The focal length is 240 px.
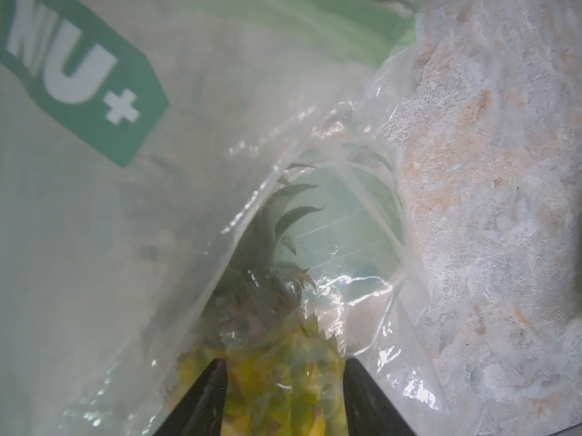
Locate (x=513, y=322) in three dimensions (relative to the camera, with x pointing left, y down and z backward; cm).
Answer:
(-20.2, 8.9, -22.0)

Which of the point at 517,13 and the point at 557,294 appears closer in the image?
the point at 517,13

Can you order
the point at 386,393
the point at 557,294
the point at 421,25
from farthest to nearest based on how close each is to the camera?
1. the point at 557,294
2. the point at 386,393
3. the point at 421,25

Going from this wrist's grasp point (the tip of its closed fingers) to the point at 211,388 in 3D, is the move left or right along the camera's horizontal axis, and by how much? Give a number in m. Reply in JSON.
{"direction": "left", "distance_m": 0.024}

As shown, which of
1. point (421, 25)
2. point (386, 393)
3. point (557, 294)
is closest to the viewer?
point (421, 25)

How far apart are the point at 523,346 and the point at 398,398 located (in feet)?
0.426

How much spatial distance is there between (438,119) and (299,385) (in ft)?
0.632

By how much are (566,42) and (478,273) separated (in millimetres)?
181

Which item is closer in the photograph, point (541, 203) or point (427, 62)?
point (427, 62)

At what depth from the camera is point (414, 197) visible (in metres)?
0.190

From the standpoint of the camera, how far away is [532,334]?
226mm

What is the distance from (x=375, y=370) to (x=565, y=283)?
196mm

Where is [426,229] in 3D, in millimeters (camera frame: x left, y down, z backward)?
(-107, 9, -195)

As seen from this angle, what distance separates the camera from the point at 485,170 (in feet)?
0.651

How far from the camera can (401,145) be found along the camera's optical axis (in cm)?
18.3

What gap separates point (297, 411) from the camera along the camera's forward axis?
0.307 feet

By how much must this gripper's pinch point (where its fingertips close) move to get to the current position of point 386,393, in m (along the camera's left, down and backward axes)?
(-0.082, 0.085, -0.108)

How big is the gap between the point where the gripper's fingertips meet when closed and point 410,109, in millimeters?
179

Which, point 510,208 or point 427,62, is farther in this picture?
point 510,208

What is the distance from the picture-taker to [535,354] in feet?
0.752

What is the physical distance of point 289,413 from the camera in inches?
3.66

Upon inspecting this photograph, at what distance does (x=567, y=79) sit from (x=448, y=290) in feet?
0.602

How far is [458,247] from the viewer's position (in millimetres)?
202

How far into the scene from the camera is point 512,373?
227mm

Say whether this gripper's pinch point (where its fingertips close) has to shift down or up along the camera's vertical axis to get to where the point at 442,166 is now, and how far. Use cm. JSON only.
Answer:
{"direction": "up", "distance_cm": 9.1}

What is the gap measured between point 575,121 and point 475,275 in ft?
0.474

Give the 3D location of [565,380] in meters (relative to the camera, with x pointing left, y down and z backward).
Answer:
(-0.273, 0.152, -0.240)
